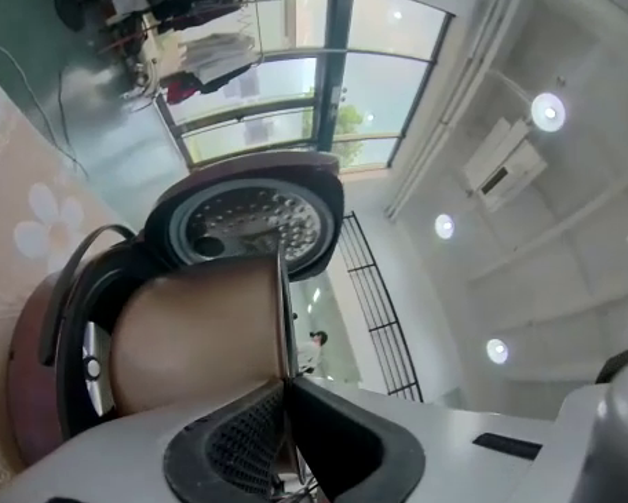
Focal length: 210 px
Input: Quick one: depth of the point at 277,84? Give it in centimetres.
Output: 266.5 cm
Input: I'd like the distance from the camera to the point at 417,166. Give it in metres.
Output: 4.443 m
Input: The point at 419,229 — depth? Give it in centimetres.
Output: 576.2 cm
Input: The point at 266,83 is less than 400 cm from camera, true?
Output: yes
